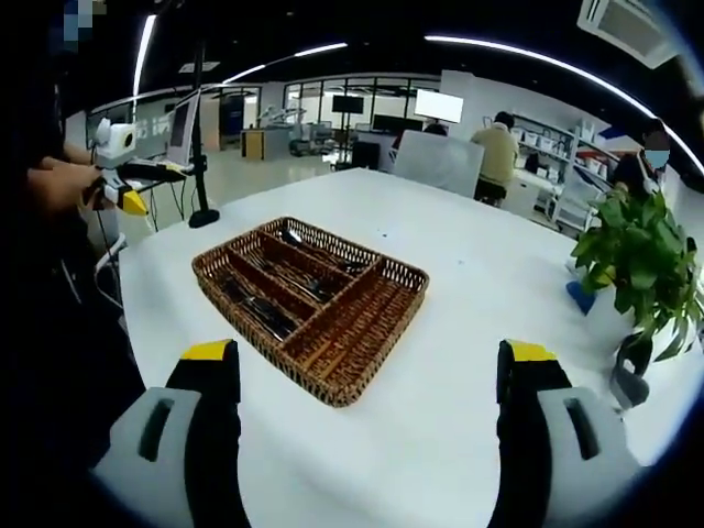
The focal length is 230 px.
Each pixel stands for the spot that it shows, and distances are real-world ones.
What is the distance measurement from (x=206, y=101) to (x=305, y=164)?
354.8cm

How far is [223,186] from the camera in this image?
3386 mm

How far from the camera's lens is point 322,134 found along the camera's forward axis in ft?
18.040

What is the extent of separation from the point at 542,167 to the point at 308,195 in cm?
481.2

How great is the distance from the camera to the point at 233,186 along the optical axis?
11.076ft

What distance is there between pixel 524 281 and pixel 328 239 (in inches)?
18.29

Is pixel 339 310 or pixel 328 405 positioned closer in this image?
pixel 328 405

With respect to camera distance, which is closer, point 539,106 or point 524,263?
point 524,263

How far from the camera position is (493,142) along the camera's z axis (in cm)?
172.9

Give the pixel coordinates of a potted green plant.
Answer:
(644, 259)

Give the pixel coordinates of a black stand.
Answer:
(201, 215)

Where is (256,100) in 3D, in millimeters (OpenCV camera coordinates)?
(-3038, -4103, 5157)

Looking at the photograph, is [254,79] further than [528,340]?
Yes

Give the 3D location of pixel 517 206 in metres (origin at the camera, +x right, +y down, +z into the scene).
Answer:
(1.781, -0.454, 2.258)

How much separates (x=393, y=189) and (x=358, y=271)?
1.960ft

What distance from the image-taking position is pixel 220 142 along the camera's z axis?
505.0cm

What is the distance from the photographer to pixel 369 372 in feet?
0.718

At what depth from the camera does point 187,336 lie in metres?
0.257

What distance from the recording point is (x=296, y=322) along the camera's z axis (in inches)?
12.44
